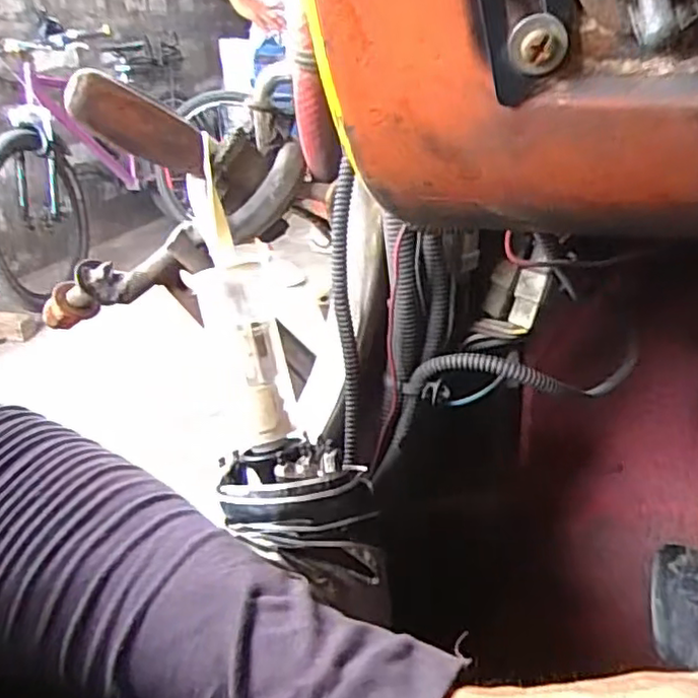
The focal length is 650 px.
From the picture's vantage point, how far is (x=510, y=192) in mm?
181

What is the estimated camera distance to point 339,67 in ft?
0.55

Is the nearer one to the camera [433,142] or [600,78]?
[600,78]

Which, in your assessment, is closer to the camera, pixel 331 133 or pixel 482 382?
pixel 331 133

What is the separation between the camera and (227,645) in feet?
0.64

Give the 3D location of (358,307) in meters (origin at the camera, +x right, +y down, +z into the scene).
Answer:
(0.005, -0.021, 0.331)

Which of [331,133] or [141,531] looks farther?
[331,133]

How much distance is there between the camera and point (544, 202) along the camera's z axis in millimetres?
181

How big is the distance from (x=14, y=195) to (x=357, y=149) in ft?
9.21

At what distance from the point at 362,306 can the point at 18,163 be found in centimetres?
268.3

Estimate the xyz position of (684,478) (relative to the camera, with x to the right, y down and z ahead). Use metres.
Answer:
(0.266, 0.103, 0.513)

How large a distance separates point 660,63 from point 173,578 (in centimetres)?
20.3

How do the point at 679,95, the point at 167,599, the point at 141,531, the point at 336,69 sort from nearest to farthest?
the point at 679,95 → the point at 336,69 → the point at 167,599 → the point at 141,531

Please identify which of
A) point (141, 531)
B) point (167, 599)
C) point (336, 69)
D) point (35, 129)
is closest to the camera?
point (336, 69)

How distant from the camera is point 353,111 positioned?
0.17m

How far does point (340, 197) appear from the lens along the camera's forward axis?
332 mm

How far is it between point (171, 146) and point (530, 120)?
0.21 metres

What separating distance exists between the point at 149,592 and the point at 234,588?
0.097 feet

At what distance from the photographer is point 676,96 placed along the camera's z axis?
5.58 inches

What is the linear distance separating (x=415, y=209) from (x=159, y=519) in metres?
0.15

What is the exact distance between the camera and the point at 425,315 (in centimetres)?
32.7

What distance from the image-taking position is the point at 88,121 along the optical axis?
294mm

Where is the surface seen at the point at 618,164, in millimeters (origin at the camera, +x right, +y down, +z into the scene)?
(65, -45, 157)
